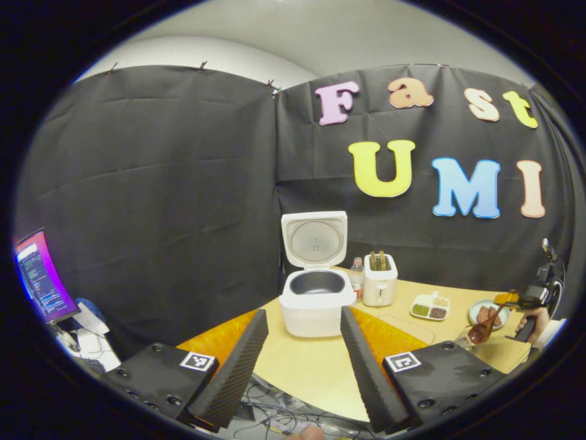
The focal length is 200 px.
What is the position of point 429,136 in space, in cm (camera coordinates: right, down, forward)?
(66.9, -48.0, 71.2)

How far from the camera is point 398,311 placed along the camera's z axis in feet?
2.097

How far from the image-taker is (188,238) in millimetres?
949

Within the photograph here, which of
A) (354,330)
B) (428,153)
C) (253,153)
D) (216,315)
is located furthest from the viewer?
(253,153)

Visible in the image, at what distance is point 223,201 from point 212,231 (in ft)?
0.679

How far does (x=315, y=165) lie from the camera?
1.179 m

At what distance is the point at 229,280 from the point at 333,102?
1448 millimetres

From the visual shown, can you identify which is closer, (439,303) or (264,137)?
(439,303)

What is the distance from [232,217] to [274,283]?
0.630 meters

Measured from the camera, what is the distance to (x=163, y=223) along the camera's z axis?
33.40 inches

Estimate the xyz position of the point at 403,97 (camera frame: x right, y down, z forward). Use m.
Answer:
(0.587, -0.773, 0.739)

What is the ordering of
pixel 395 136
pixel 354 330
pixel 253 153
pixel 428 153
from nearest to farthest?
pixel 354 330 < pixel 428 153 < pixel 395 136 < pixel 253 153

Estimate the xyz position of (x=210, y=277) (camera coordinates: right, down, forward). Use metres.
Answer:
(-0.493, 0.377, 1.036)

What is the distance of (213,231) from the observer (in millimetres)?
1057

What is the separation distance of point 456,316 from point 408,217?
0.603m

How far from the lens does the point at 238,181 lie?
1.166m

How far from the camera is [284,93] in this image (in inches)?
50.13

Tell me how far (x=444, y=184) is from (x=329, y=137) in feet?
2.380

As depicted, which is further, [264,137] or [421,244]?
[264,137]

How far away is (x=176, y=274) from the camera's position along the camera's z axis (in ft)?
2.914

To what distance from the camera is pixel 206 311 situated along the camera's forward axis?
3.264 feet

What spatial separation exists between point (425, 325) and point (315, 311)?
42.9cm

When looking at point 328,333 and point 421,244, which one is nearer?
point 328,333
